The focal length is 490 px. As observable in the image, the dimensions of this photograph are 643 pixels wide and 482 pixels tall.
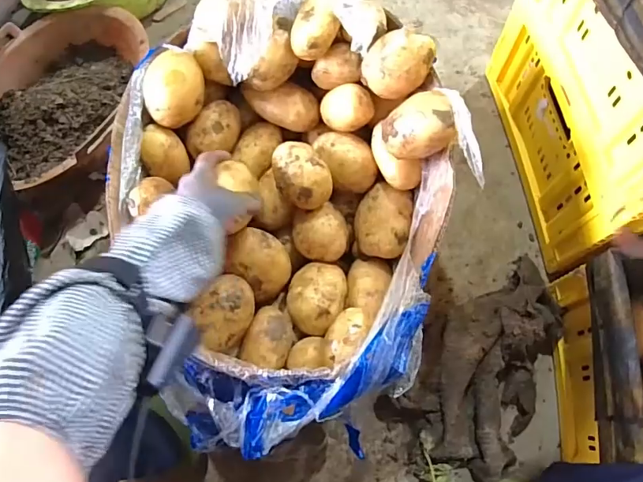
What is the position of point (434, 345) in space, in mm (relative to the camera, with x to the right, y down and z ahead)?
(163, 151, 680)

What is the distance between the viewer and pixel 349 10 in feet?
1.770

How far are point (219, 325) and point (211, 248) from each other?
0.469 ft

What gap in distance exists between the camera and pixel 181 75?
1.747 ft

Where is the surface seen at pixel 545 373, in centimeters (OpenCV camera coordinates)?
(35.6, 20.7, 69.4)

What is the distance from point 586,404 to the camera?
2.034ft

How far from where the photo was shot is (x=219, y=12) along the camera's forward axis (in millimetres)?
532

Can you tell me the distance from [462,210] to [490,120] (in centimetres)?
19.2

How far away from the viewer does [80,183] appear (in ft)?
2.661

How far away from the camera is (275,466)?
26.40 inches

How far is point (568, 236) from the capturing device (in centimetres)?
66.7

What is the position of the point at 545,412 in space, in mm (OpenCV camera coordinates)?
(353, 267, 675)

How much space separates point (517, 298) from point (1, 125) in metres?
0.973

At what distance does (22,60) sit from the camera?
826mm

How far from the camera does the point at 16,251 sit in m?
0.570
